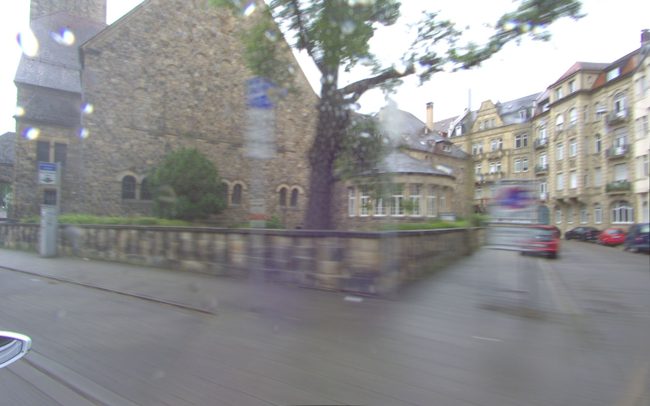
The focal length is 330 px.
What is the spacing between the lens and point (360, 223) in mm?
27880

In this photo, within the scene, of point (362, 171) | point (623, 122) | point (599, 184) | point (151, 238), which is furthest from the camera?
point (599, 184)

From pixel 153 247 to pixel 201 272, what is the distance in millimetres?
2233

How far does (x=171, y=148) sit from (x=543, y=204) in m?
21.5

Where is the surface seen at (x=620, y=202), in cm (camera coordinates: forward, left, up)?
(3533, -3135, 73)

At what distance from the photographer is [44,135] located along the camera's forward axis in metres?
19.9

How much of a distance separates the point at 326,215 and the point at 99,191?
602 inches

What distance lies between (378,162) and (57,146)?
1998cm

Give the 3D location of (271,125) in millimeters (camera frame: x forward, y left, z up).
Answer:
(5118, 839, 1241)

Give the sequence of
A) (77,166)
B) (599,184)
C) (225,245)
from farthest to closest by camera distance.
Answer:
1. (599,184)
2. (77,166)
3. (225,245)

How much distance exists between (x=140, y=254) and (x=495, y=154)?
180ft

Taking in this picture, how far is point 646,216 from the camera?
3152 cm

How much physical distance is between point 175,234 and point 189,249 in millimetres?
661

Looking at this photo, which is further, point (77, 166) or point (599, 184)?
point (599, 184)

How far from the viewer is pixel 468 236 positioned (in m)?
14.7

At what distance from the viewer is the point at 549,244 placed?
16.0 meters

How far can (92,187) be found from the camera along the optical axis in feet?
63.1

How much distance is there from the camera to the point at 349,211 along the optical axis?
1170 inches

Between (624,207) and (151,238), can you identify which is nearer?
(151,238)

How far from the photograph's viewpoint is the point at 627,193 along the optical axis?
33659 mm

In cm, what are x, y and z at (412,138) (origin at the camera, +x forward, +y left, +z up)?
(3858, -1016, 784)

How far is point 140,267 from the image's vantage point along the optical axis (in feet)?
30.0

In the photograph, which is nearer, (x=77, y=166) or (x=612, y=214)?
(x=77, y=166)
